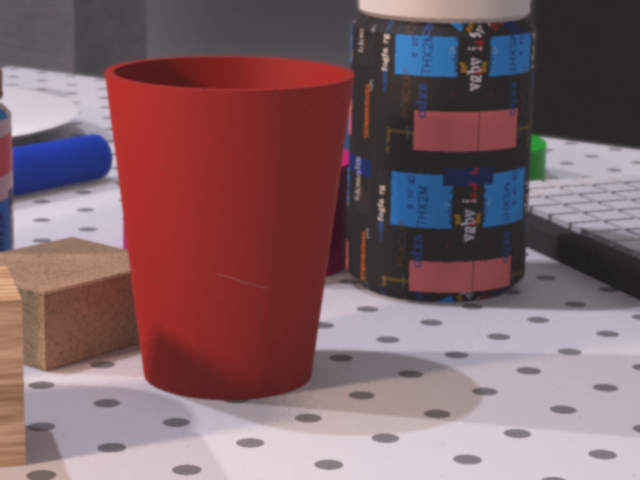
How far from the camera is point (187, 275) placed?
1.946 feet

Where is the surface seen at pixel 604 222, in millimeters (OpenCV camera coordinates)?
(133, -8, 821)

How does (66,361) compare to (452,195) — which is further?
(452,195)

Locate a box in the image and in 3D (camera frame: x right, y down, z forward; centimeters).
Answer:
[73, 300], at (-9.0, 2.2, 63.9)

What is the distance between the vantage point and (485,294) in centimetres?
73.9

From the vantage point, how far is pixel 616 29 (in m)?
2.106

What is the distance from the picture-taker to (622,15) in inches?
83.22

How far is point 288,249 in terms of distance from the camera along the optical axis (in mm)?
595

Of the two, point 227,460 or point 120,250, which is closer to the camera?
point 227,460

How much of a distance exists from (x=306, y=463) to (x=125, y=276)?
0.140 metres

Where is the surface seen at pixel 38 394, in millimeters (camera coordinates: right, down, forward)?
(-98, 54, 609)

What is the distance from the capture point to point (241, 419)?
588 mm

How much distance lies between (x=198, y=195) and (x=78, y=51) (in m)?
1.560

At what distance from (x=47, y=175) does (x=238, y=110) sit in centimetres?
37.7

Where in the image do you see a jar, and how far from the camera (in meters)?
(440, 147), 0.716 meters

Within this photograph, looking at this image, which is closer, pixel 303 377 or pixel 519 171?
pixel 303 377

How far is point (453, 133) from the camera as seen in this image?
0.714 meters

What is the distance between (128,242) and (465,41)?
17.6 centimetres

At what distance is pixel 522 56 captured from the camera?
0.723m
